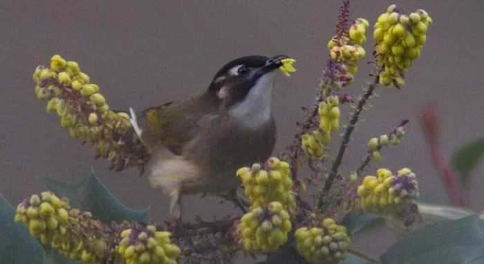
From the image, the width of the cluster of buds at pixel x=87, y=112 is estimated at 0.027 meters.
